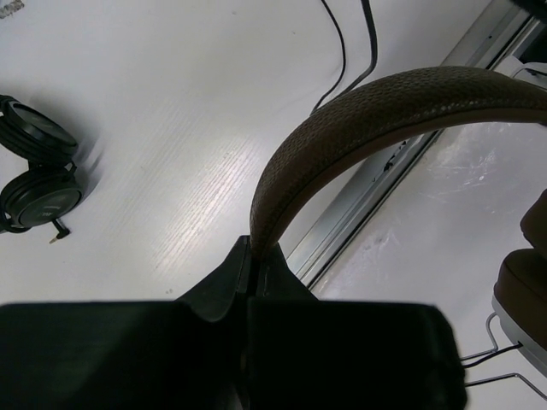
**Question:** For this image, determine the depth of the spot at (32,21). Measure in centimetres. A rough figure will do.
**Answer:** 34cm

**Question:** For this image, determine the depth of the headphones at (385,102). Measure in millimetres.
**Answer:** 94mm

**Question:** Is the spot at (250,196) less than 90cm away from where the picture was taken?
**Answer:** Yep

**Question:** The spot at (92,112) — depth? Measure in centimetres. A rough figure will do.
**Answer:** 35cm

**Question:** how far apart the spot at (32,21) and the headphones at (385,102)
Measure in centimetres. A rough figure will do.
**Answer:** 40cm

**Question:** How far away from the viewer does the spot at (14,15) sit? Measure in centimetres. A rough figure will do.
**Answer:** 34cm

